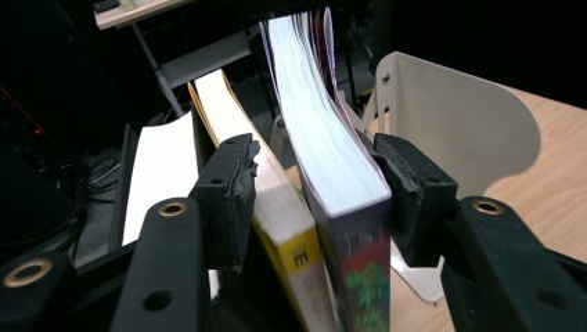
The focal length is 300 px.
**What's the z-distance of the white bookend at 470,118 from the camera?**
9.3 inches from the camera.

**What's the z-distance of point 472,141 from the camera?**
9.6 inches from the camera.

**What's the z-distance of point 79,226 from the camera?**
54.2 inches from the camera.

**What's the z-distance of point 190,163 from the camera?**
6.0 inches from the camera.

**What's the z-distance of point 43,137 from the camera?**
60.6 inches from the camera.

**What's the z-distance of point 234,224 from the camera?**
3.1 inches from the camera.

